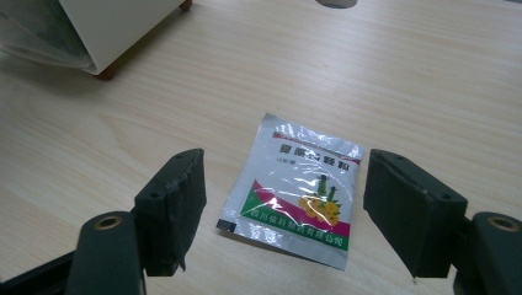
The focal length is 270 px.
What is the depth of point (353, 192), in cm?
15.2
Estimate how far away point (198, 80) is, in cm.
21.7
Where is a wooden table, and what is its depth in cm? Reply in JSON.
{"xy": [432, 80], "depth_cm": 22.3}
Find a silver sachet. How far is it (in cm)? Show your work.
Pixel: (296, 189)
Opposite edges: (241, 171), (353, 209)
Size in the image = sqrt((353 - 241)^2 + (209 - 171)^2) = 118 px
True size: about 6.7 cm
Distance from the camera = focal length * true size / size in the image = 270 * 6.7 / 118 = 15.3 cm
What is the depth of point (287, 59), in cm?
23.5
